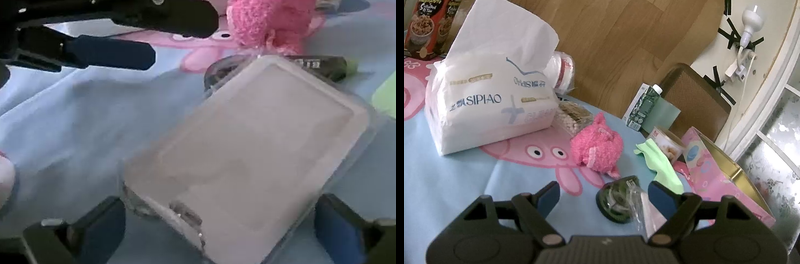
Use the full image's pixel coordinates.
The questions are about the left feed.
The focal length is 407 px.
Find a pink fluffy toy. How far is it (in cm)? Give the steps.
Pixel: (275, 11)
Endpoints: (228, 3), (315, 8)
Size in the image = sqrt((315 - 228)**2 + (8 - 3)**2) = 87 px
True size ~ 5.9 cm
Distance from the camera = focal length * true size / size in the image = 407 * 5.9 / 87 = 27.6 cm
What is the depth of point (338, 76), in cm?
24.2
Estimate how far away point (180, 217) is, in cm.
15.1
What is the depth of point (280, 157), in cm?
17.3
